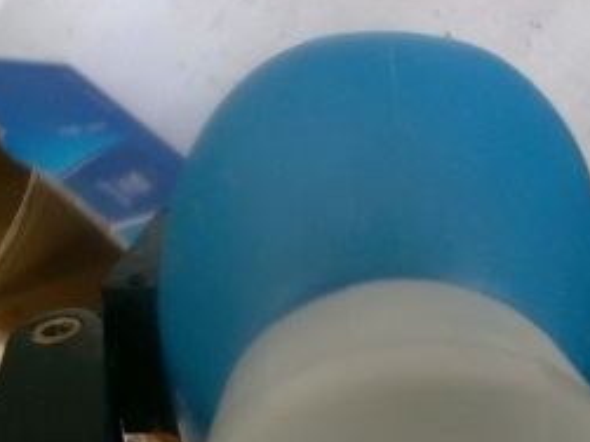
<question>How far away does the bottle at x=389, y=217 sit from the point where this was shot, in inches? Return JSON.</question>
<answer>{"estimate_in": 2.9}</answer>
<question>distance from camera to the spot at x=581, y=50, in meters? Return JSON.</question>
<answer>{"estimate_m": 0.353}</answer>
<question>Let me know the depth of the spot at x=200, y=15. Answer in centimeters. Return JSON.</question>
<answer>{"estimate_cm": 37.8}</answer>
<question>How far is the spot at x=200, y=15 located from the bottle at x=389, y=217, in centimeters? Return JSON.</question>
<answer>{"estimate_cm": 35.0}</answer>
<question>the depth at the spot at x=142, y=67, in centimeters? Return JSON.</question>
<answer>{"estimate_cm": 39.5}</answer>
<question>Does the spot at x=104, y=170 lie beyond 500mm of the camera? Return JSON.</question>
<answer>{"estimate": false}</answer>
